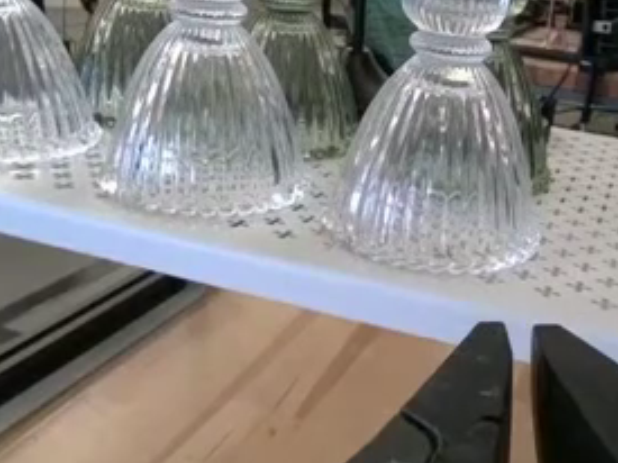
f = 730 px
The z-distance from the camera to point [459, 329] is 18.7 centimeters.
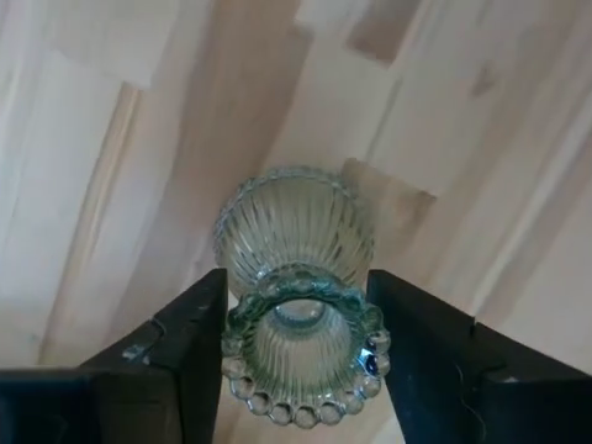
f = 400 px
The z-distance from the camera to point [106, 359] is 5.9 centimeters.
